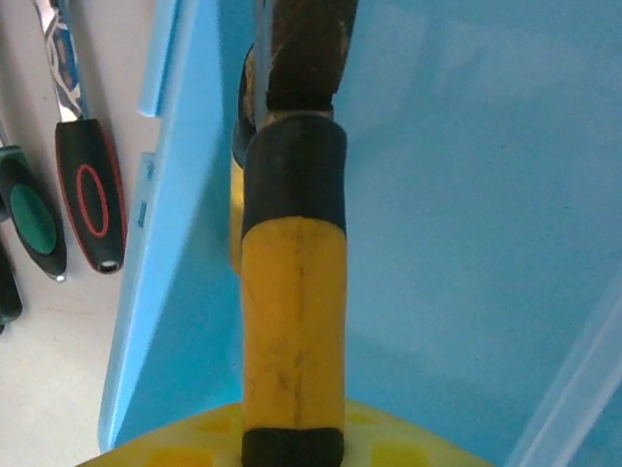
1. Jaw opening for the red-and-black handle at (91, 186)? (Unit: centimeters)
About 2.3 cm.
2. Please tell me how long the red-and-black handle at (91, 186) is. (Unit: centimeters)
About 6.6 cm.
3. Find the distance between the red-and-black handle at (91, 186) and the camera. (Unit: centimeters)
About 19.6 cm.
